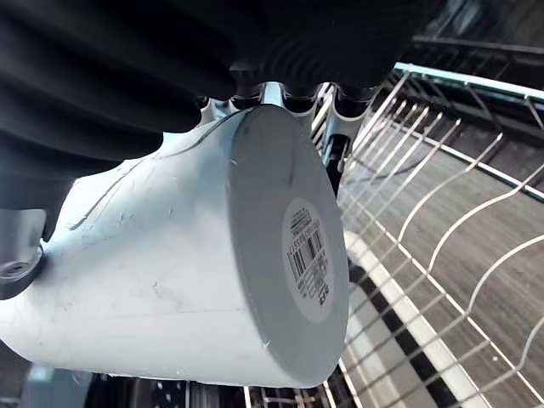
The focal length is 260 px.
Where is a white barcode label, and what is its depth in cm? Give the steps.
Location: (310, 280)
Edges: (297, 198), (317, 321)
Apparent span = sqrt((317 - 297)^2 + (321 - 198)^2) = 125 px
Physical span ≈ 4.6 cm
Distance = focal length * physical span / apparent span = 260 * 4.6 / 125 = 9.6 cm
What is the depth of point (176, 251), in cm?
7.1
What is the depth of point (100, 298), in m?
0.08
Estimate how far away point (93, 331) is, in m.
0.09
